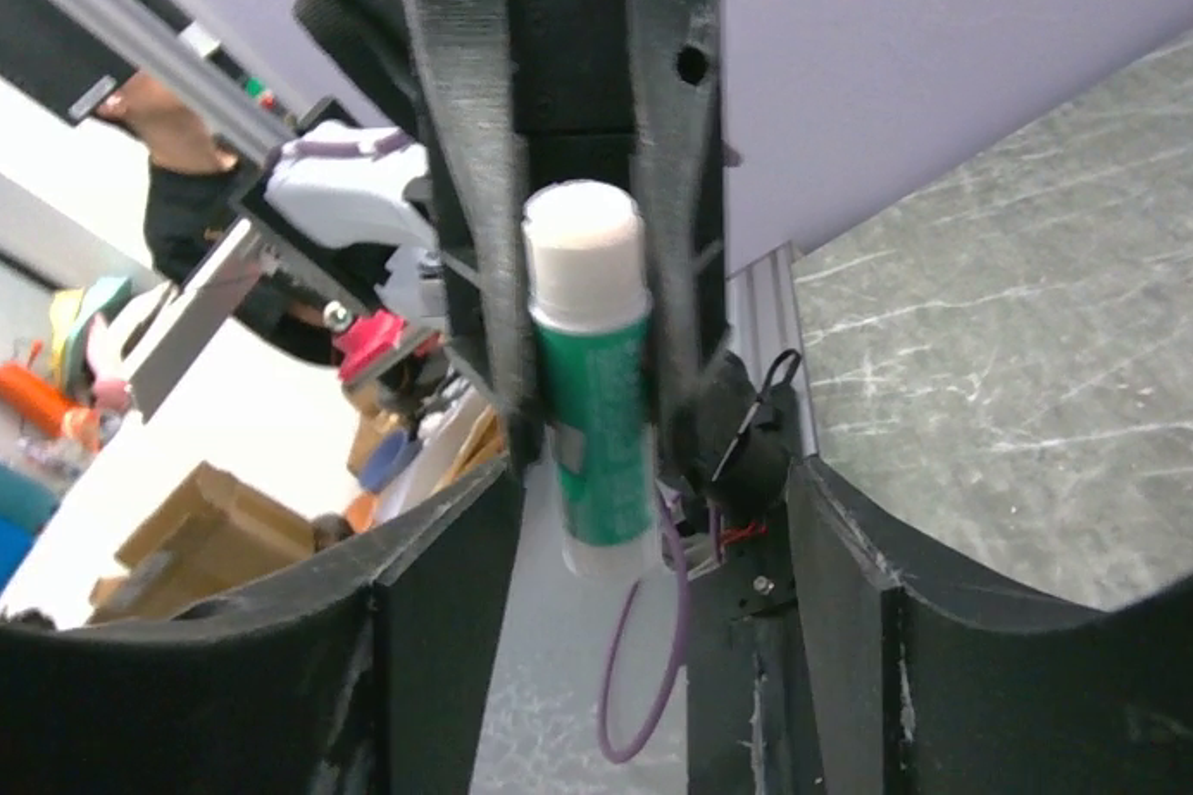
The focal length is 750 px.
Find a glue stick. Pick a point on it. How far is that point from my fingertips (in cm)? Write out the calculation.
Where the fingertips would meet: at (656, 471), depth ≈ 14.9 cm
Glue stick: at (583, 221), depth ≈ 11.2 cm
Forward = object depth - fingertip depth = 11.2 - 14.9 = -3.7 cm
Right of the fingertips ≈ -1.0 cm
Down from the fingertips ≈ -4.2 cm
Straight-line distance = sqrt(forward^2 + right^2 + down^2) = sqrt((-3.7)^2 + (-1.0)^2 + (-4.2)^2) = 5.7 cm
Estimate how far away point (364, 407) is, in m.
3.191
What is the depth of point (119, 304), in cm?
278.8
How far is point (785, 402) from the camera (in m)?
0.624
